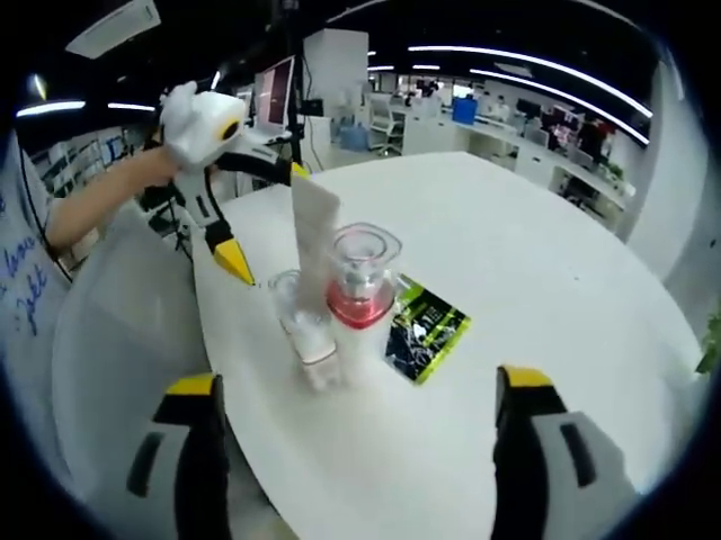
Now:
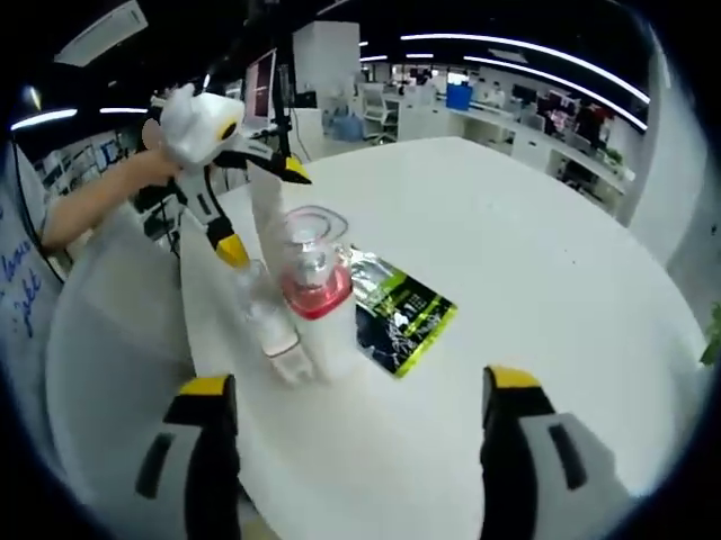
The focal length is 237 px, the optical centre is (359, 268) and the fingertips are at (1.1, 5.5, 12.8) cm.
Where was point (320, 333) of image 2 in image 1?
[361, 342]
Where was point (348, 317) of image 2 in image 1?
[385, 328]
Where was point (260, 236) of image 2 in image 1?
[301, 248]
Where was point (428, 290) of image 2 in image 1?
[444, 303]
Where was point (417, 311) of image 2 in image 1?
[434, 323]
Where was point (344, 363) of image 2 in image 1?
[369, 371]
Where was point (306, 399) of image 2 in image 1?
[330, 404]
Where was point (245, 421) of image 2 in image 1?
[264, 423]
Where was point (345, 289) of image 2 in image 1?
[388, 302]
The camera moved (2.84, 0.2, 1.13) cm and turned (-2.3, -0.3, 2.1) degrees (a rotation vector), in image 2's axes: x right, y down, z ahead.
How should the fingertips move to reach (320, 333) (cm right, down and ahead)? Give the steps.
Match in image 1: (361, 342)
Lens distortion: small
With the camera's turn undone = (361, 342) rotated by (2.3, 0.3, -2.1) degrees = (365, 332)
Parallax in x = 365 − 320 = 45 px
Pixels from centre = 365 − 359 = 6 px
Depth = (focal length × move right − pixels from centre × move ahead) ÷ parallax = (237 × 2.84 − 6 × 1.13) ÷ 45 = (673.08 − 6.78) ÷ 45 = 666.3 ÷ 45 = 14.8 cm
Right of the camera ≈ -2.5 cm
Down from the camera ≈ 4.2 cm
From the fingertips = (right, down, depth) − fingertips = (-2.5, 4.2, 14.8) − (1.1, 5.5, 12.8) = (-3.6, -1.3, 2.0) cm
Is that point where the fingertips would close? no
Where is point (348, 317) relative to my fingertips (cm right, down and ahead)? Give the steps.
Match in image 1: (385, 328)
Lens distortion: small
With the camera's turn undone = (385, 328) rotated by (2.3, 0.3, -2.1) degrees = (388, 317)
Parallax in x = 388 − 348 = 40 px
Pixels from centre = 388 − 359 = 29 px
Depth = (focal length × move right − pixels from centre × move ahead) ÷ parallax = (237 × 2.84 − 29 × 1.13) ÷ 40 = (673.08 − 32.77) ÷ 40 = 640.31 ÷ 40 = 16.0 cm
Right of the camera = (x − centre x) × depth ÷ focal length = (348 − 359) × 16.0 ÷ 237 = -0.7 cm
Down from the camera = (y − centre y) × depth ÷ focal length = (317 − 268) × 16.0 ÷ 237 = 3.3 cm
From the fingertips = (right, down, depth) − fingertips = (-0.7, 3.3, 16.0) − (1.1, 5.5, 12.8) = (-1.8, -2.2, 3.2) cm
Is that point where the fingertips would close? no
